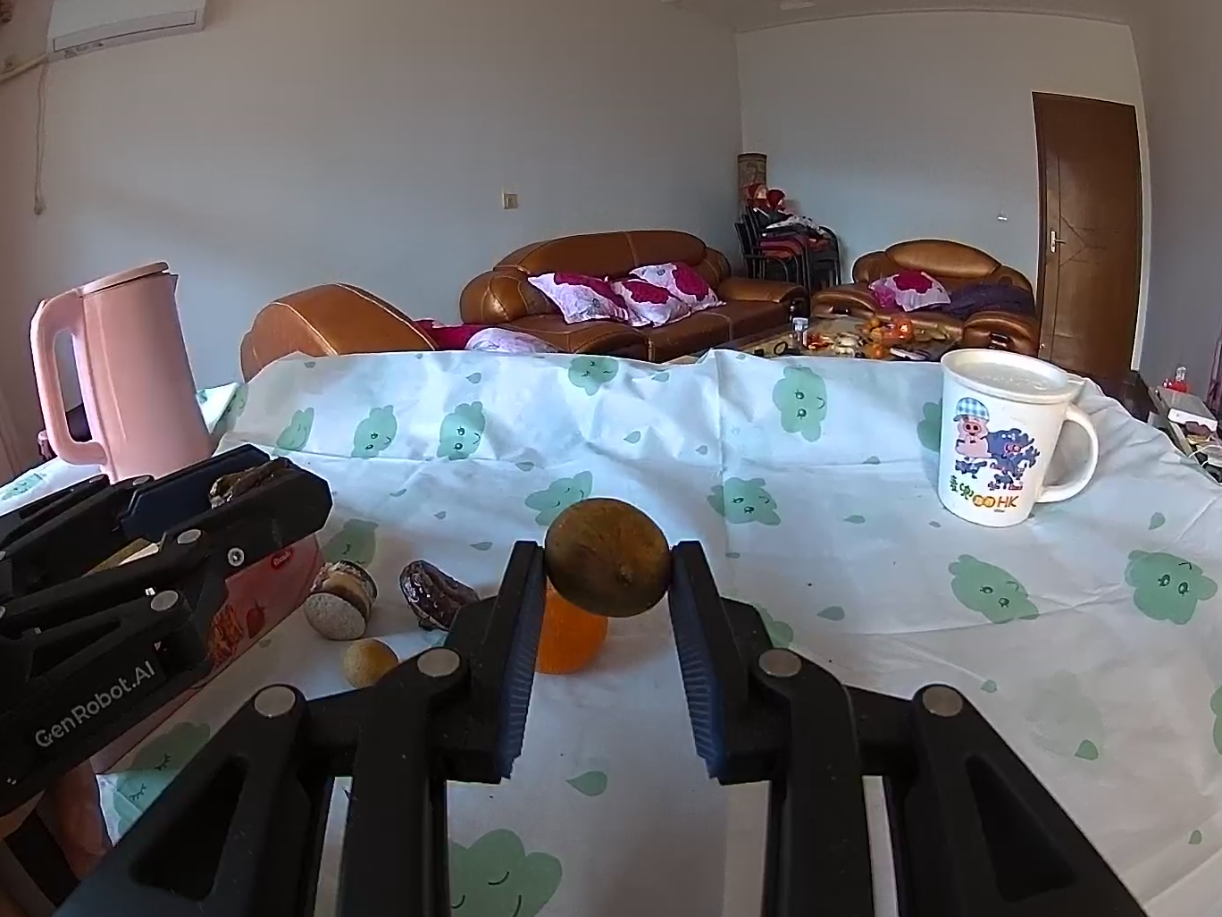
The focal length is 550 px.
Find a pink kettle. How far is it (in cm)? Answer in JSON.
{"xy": [141, 331], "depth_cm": 38.2}
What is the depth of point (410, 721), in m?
0.07
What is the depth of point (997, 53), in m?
2.57
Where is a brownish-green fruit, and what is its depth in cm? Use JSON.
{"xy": [607, 557], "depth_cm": 11.1}
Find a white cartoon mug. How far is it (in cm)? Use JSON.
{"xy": [1005, 403], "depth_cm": 25.8}
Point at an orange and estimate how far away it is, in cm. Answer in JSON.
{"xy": [573, 634], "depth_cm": 21.2}
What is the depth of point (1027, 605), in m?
0.21
